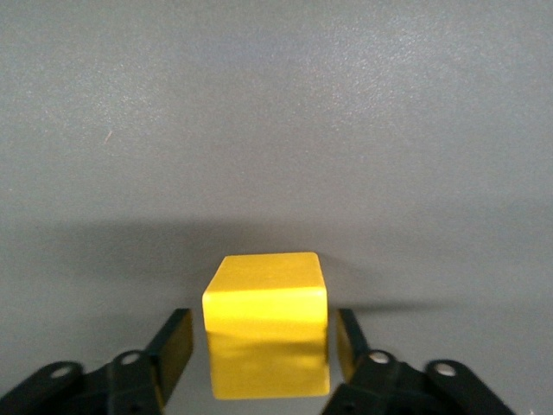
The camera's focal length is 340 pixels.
width of the block: 2 inches
viewer distance to the block: 5 inches
